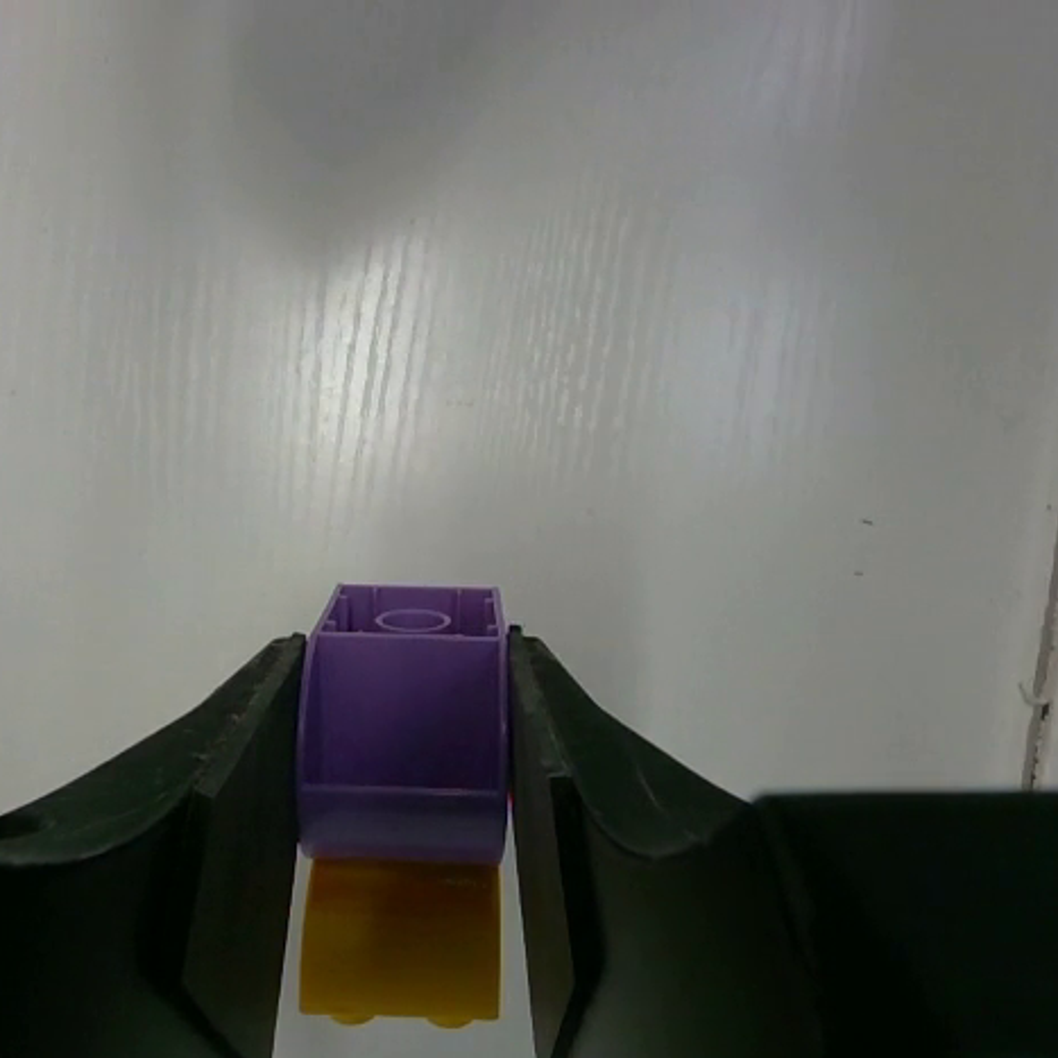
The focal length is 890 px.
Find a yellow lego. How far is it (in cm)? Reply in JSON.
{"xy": [399, 941], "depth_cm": 13.4}
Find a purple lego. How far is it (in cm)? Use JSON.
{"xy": [404, 737], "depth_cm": 13.2}
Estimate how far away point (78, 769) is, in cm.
22.1
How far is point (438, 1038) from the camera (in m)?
0.23
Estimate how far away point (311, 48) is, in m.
0.21
